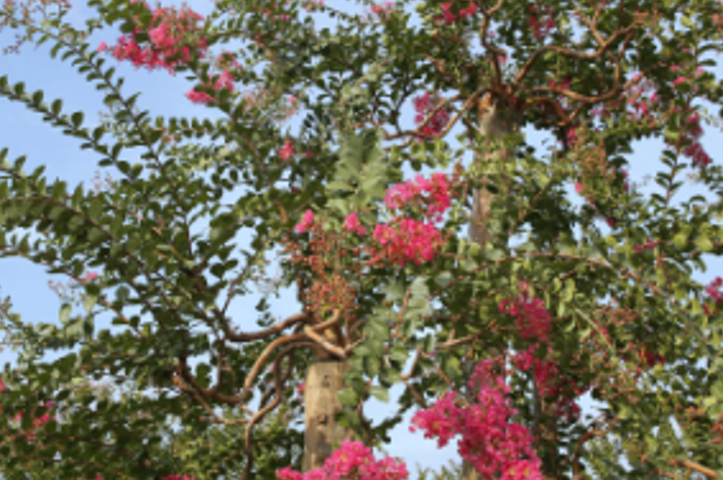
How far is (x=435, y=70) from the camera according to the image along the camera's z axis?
15.8ft

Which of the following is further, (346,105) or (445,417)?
(346,105)

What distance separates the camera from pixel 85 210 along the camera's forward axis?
2.86 metres

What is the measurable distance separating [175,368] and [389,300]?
1153 mm

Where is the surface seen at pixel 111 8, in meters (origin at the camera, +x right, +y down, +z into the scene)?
(-0.97, -0.89, 3.31)

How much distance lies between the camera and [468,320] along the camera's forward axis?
10.6 feet

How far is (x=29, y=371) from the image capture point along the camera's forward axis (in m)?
3.45

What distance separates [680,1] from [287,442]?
2.95 meters

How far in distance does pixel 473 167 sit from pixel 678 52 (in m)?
1.51

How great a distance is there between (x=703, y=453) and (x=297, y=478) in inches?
53.2

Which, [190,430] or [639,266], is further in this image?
[190,430]

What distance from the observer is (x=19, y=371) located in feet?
11.7

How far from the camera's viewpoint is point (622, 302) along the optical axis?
11.1 feet

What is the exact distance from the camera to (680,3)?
432cm

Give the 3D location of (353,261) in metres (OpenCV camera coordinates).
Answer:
(-0.03, 0.07, 2.94)

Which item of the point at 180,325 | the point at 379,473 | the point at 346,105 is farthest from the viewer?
the point at 346,105

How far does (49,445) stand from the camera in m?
3.27

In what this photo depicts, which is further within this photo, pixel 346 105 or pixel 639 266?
pixel 346 105

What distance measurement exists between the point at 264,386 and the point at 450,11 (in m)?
2.13

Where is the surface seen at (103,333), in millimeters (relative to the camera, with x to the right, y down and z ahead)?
(-935, 336, 3168)

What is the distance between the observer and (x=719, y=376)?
123 inches

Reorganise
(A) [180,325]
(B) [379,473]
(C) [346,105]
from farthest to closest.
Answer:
(C) [346,105], (A) [180,325], (B) [379,473]

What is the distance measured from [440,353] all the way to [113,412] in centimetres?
131
